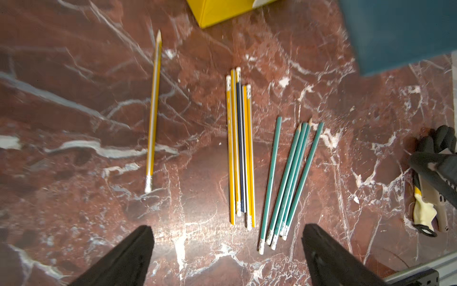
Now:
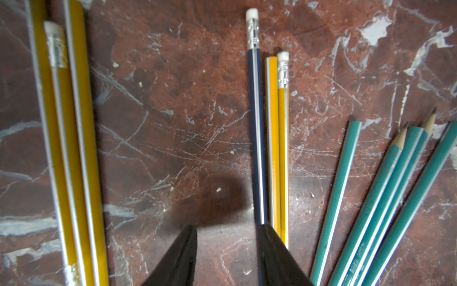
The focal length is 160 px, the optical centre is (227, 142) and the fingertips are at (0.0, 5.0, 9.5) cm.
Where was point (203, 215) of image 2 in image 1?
[211, 156]
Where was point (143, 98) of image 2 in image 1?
[189, 96]
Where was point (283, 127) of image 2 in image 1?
[249, 116]
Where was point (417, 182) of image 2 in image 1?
[310, 150]
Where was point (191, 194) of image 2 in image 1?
[206, 144]
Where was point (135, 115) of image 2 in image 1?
[184, 103]
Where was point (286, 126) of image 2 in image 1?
[250, 115]
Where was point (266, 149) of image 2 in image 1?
[242, 125]
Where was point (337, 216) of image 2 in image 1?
[276, 164]
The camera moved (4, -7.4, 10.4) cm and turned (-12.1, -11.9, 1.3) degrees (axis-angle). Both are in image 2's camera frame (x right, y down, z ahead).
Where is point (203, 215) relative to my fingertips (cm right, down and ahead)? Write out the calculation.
Match in image 1: (211, 156)
Lens distortion: small
Without the rotation = (211, 156) rotated by (12.1, 11.9, -1.3) degrees = (244, 122)
Disparity in y = 122 - 215 = -93 px
Pixels from centre = 122 - 142 = -20 px
Depth = (focal length * move down - pixels from centre * move ahead) / disparity = (160 * (-7.4) - (-20) * 10.4) / (-93) = (-1184 - (-208)) / (-93) = -976 / (-93) = 10.5 cm
Right of the camera: about -1.6 cm
Down from the camera: about 4.4 cm
Offset = (right, down, depth) - fingertips = (-1.6, 4.4, 10.5) - (0.0, 5.0, 9.5) = (-1.6, -0.6, 1.0) cm
Between the fingers? maybe
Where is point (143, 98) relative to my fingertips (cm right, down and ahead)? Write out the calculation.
Match in image 1: (189, 96)
Lens distortion: small
Without the rotation = (189, 96) rotated by (12.1, 11.9, -1.3) degrees = (220, 59)
Disparity in x = 220 - 143 = 77 px
Pixels from centre = 220 - 227 = -7 px
Depth = (focal length * move right - pixels from centre * move ahead) / disparity = (160 * 4 - (-7) * 10.4) / 77 = (640 - (-72.8)) / 77 = 712.8 / 77 = 9.3 cm
Right of the camera: about -4.9 cm
Down from the camera: about -2.4 cm
Offset = (right, down, depth) - fingertips = (-4.9, -2.4, 9.3) - (0.0, 5.0, 9.5) = (-4.9, -7.4, -0.2) cm
Between the fingers? no
